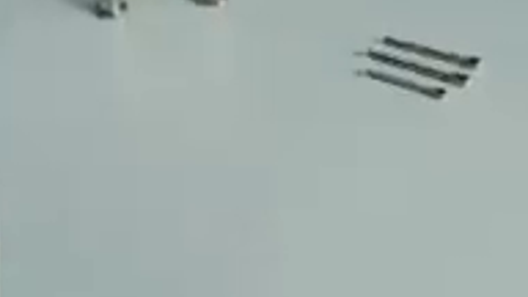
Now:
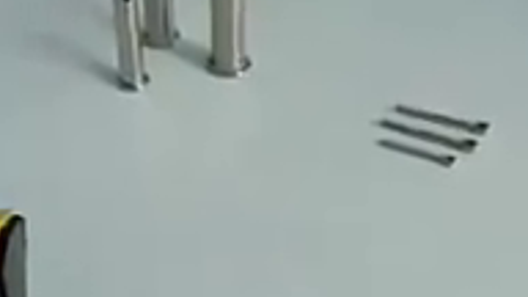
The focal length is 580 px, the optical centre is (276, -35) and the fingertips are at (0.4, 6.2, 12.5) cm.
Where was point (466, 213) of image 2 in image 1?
[454, 152]
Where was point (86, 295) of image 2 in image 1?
[58, 233]
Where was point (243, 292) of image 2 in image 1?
[221, 228]
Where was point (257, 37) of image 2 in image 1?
out of view
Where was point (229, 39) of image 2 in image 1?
out of view
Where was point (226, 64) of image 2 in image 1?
out of view
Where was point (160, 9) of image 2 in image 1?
out of view
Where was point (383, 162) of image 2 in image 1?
[369, 94]
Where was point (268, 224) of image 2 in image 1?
[247, 155]
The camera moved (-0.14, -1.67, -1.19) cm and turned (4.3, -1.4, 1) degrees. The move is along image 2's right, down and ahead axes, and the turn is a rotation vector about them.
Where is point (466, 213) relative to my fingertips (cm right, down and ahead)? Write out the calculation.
Match in image 1: (454, 152)
Lens distortion: too large to triangulate
Estimated depth ≈ 23.3 cm
Right of the camera ≈ 8.5 cm
Down from the camera ≈ 11.1 cm
Offset = (right, down, depth) - fingertips = (8.5, 11.1, 23.3) - (0.4, 6.2, 12.5) = (8.1, 4.9, 10.8) cm
If I closed now, would that point be between the fingertips? no
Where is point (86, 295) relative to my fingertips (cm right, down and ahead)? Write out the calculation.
Match in image 1: (58, 233)
Lens distortion: too large to triangulate
Estimated depth ≈ 18.4 cm
Right of the camera ≈ -7.1 cm
Down from the camera ≈ 12.4 cm
Offset = (right, down, depth) - fingertips = (-7.1, 12.4, 18.4) - (0.4, 6.2, 12.5) = (-7.5, 6.2, 5.9) cm
If I closed now, would that point be between the fingertips? no
